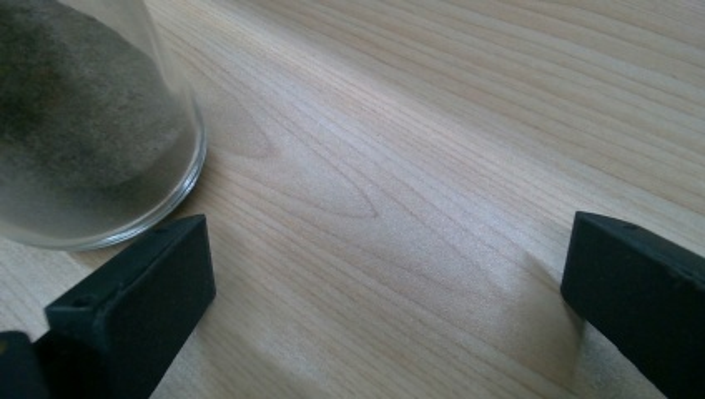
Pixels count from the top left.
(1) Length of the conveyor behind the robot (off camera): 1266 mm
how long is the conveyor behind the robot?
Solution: The conveyor behind the robot is 1266 mm long.
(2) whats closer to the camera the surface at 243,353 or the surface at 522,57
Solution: surface at 243,353
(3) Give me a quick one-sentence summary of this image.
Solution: A wrist camera view of two dark gripper fingers over a pale wood-grain surface, with a clear container holding something dark grey at the upper left.
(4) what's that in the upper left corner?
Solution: It's a clear, round container with something dark grey and rough-looking inside.
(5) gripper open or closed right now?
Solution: Open
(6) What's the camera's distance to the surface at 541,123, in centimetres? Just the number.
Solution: 13.6
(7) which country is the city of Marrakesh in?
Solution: Morocco
